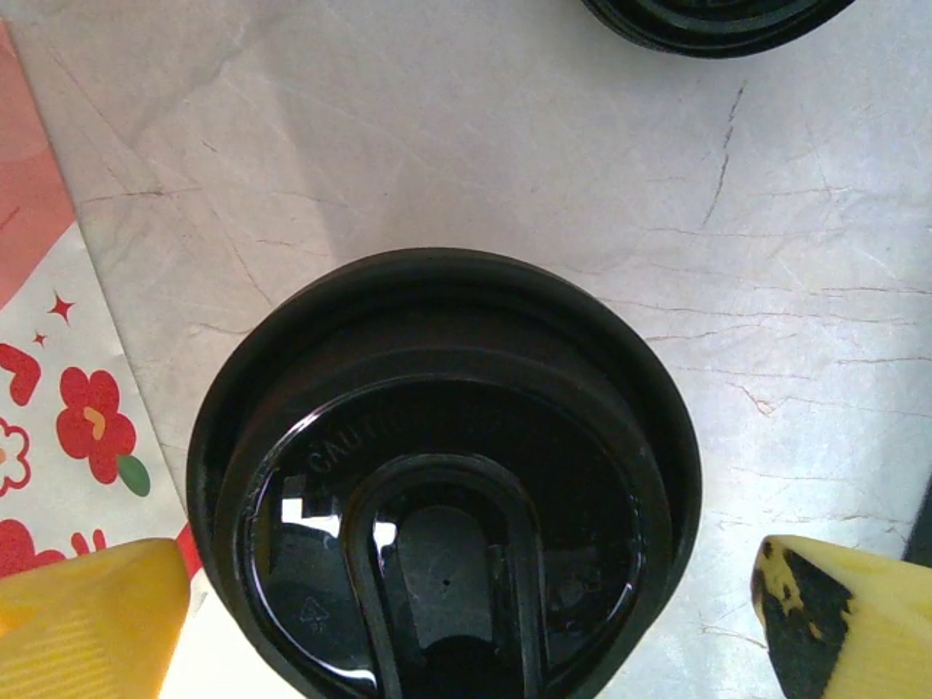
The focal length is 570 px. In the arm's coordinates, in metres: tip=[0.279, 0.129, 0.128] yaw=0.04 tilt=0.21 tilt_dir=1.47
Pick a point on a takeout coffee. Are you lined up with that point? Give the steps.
Takeout coffee: at (437, 481)
Where the gripper would land: (468, 567)
Error right in the picture: about -0.004 m
Error up in the picture: about 0.018 m
Picture right, in the arm's axes = (cos(yaw), sin(yaw)) = (cos(0.04), sin(0.04)) = (0.999, 0.040)
Picture up, in the arm's axes = (-sin(yaw), cos(yaw)) = (-0.040, 0.999)
Move = error right * picture right + error up * picture up = -0.004 * (0.999, 0.040) + 0.018 * (-0.040, 0.999) = (-0.005, 0.018) m
New position = tip + move = (0.279, 0.129) + (-0.005, 0.018) = (0.274, 0.147) m
Distance to move = sqrt((-0.005)^2 + 0.018^2) = 0.019 m
Lined up (within 0.02 m)? 0.019 < 0.02, so yes
